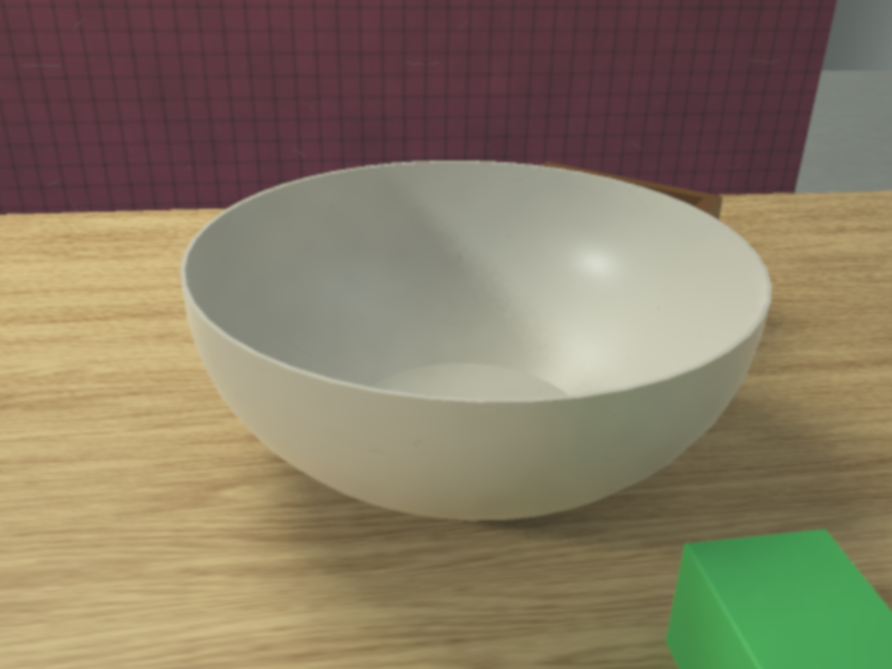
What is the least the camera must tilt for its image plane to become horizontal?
61°
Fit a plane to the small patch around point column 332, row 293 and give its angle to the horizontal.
51°
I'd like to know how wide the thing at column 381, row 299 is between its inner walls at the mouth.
22 cm
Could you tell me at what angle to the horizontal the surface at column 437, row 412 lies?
89°
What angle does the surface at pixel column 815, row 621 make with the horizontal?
0°
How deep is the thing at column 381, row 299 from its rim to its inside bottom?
9 cm
